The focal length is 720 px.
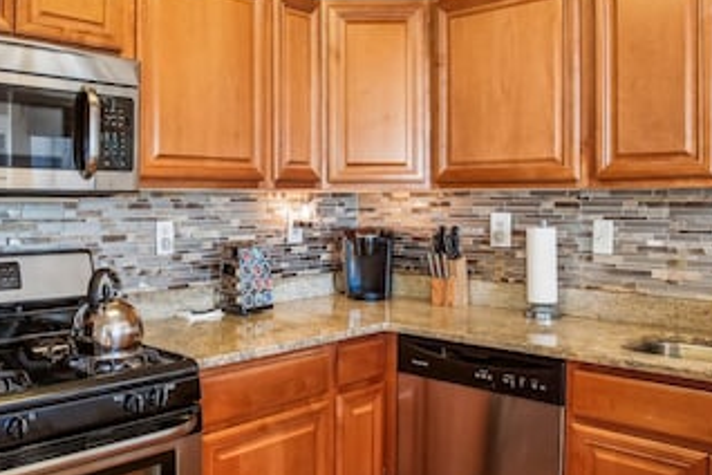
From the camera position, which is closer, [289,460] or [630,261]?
[289,460]

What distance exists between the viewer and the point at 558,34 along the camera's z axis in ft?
8.72

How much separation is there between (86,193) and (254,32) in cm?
94

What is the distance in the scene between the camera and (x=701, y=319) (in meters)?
2.71

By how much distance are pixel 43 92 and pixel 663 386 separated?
1.92 metres

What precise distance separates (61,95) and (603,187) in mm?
1811

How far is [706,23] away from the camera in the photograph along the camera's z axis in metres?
2.38

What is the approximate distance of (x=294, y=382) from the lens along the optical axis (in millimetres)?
2396

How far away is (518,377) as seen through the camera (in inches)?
96.4

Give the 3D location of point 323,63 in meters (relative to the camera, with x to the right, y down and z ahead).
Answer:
(-0.14, -0.70, 2.91)

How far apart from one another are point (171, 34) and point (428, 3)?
1.14 m

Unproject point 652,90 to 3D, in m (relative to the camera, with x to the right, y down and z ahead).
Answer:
(0.93, -0.48, 2.49)

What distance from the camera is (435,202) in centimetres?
334

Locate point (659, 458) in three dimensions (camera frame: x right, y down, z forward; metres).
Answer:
(0.83, 0.61, 2.24)

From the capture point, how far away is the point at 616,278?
9.47 ft

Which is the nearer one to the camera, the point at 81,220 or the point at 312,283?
the point at 81,220

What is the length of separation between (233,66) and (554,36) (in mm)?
1136

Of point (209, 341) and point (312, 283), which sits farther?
point (312, 283)

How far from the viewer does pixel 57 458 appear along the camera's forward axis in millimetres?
1657

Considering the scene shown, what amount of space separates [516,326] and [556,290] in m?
0.29

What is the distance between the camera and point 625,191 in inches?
113
